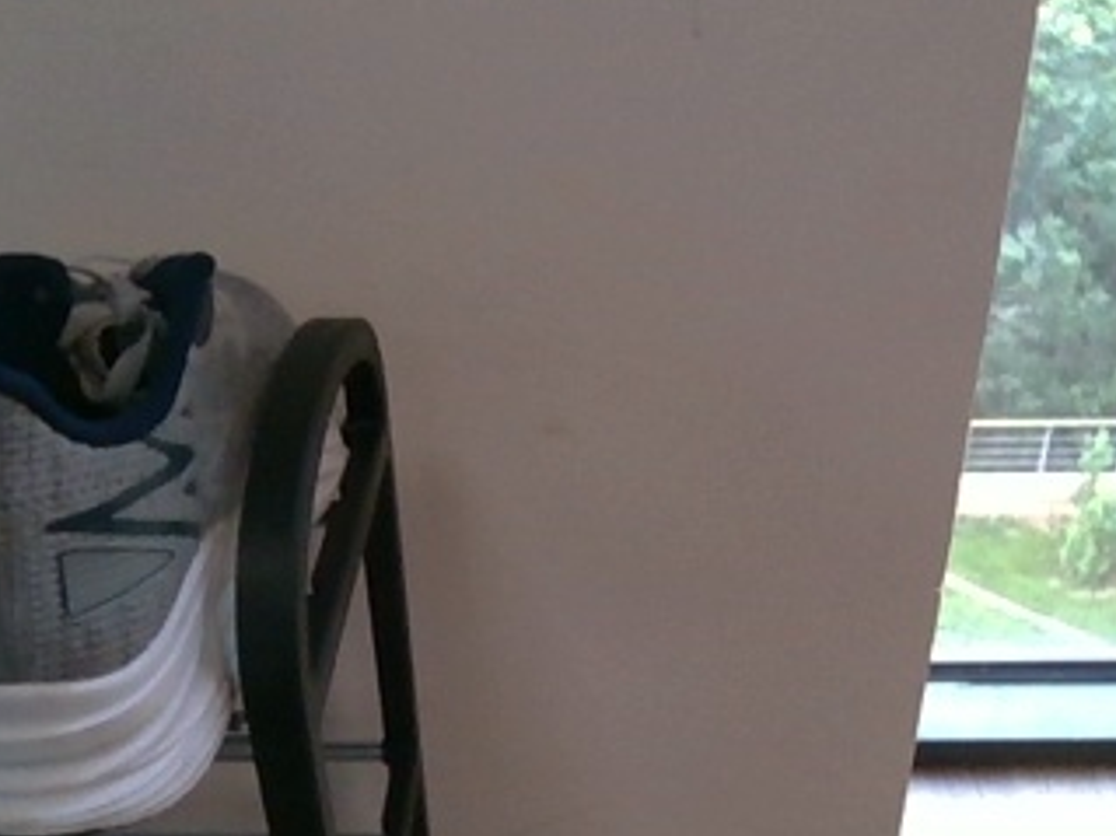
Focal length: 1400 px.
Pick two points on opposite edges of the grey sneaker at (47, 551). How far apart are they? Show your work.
Real size: about 14.4 cm
Endpoints: (2, 834), (93, 267)
Size in pixels = sqrt((93 - 2)^2 + (834 - 267)^2) = 574 px
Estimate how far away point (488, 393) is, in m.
0.544
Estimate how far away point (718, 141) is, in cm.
49.5
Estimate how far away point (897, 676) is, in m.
0.633
